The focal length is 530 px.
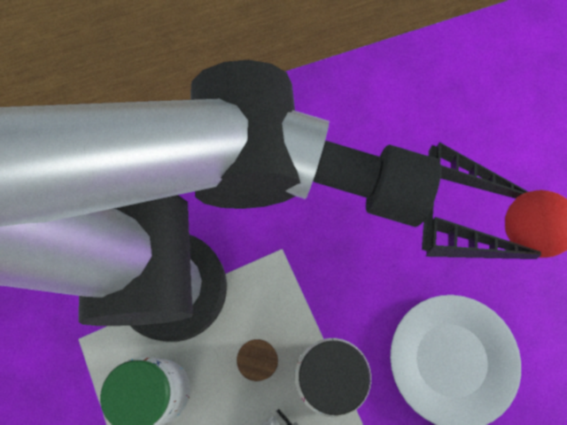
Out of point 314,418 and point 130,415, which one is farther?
point 314,418

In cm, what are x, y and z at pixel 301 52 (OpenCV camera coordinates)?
(5.4, -47.6, 156.6)

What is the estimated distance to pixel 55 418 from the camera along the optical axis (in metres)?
0.607

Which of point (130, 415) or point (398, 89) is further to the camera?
point (398, 89)

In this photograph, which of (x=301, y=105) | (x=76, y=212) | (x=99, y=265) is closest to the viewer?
(x=76, y=212)

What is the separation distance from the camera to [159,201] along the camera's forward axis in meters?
0.460

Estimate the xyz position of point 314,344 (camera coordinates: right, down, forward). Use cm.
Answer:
(3.2, 13.8, 54.7)

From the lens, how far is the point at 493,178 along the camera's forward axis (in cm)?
51.6

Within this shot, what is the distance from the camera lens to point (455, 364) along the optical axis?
2.021 ft

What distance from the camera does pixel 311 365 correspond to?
0.524 metres

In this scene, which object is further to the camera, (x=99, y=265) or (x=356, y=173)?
(x=356, y=173)

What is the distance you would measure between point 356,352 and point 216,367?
0.601 ft

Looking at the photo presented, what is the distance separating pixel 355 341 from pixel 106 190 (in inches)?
15.13

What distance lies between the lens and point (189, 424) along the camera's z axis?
602 mm

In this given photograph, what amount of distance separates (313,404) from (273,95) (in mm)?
297

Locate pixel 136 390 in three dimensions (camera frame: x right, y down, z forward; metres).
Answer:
(-0.141, 0.172, 0.506)

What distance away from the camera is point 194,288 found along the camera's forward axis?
1.896 feet

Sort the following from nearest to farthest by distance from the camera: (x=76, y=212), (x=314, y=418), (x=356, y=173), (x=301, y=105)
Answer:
(x=76, y=212) < (x=356, y=173) < (x=314, y=418) < (x=301, y=105)

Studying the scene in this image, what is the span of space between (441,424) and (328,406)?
0.515 ft

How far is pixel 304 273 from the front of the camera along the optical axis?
65.3 centimetres

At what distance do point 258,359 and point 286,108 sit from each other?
27.5cm

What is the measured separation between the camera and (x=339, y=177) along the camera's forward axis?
476 millimetres

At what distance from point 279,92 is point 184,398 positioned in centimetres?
34.6
